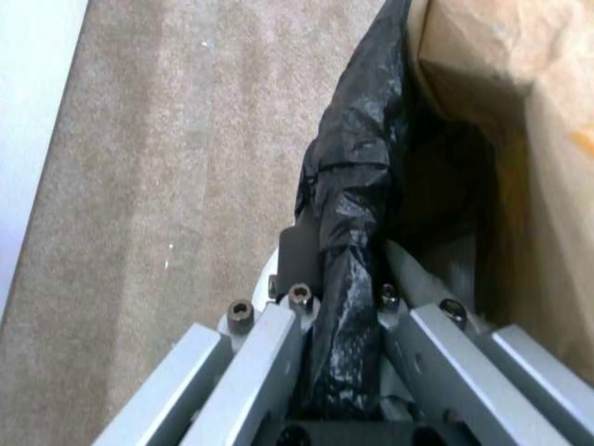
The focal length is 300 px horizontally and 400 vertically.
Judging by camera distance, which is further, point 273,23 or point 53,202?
point 273,23

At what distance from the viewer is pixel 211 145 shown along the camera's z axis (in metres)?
0.56

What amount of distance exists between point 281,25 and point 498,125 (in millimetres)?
662

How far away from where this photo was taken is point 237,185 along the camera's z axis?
54.9cm

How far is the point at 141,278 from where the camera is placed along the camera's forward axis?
1.518 ft

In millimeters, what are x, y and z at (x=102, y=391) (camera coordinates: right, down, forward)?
(-261, 170, 407)

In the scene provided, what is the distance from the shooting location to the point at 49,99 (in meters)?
0.46

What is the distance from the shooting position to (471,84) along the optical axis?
104 millimetres

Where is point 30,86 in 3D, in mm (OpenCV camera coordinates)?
(-363, -139, 414)

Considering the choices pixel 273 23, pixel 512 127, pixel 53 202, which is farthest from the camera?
pixel 273 23

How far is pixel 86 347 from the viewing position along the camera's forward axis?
0.42m

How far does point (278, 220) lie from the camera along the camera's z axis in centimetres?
54.5

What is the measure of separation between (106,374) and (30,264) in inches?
6.37

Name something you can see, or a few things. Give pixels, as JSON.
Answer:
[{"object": "crinkled black bag", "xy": [356, 204]}]

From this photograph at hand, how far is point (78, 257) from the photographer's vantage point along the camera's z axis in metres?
0.45

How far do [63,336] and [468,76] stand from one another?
0.51 meters

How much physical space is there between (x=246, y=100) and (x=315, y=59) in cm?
18.0

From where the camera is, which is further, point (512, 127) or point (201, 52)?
point (201, 52)
